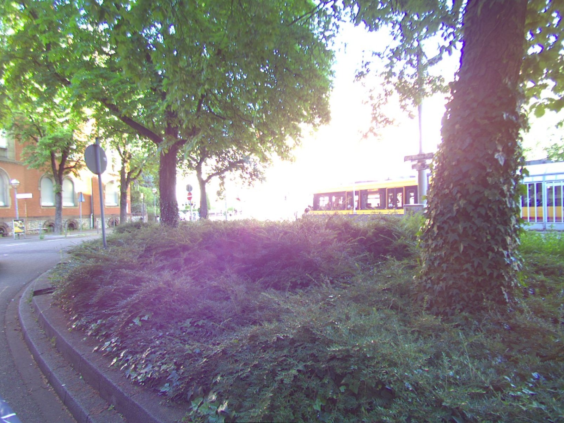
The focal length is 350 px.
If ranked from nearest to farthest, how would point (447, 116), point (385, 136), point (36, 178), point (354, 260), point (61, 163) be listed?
point (447, 116), point (354, 260), point (385, 136), point (61, 163), point (36, 178)

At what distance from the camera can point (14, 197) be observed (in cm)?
2424

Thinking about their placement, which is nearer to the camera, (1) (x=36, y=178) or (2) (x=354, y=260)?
(2) (x=354, y=260)

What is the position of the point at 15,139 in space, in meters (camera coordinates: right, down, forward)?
(-17.16, -4.50, 21.55)

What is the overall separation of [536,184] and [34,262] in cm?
1327

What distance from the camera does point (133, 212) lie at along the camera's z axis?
137 feet

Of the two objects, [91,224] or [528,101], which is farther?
[91,224]

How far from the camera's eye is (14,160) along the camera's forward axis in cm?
2438

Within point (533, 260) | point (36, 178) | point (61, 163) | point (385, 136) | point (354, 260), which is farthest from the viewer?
point (36, 178)

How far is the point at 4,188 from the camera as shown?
23.6 m

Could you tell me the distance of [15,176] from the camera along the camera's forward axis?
24346mm

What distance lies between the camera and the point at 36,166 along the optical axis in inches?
856

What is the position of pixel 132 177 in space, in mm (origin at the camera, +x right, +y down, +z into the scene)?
(-14528, -3219, 33208)

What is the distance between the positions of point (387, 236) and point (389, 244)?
0.15 meters

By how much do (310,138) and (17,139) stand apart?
834 inches

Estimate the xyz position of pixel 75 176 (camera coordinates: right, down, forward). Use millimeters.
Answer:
(-15899, -2623, 26087)

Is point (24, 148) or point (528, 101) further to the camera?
point (24, 148)

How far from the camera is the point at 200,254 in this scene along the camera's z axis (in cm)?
517

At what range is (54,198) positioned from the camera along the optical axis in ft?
92.0

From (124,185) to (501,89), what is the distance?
32.0 meters

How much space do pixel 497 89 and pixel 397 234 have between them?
3.63 metres

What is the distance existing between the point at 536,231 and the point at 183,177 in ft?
68.5

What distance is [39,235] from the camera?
2566 cm
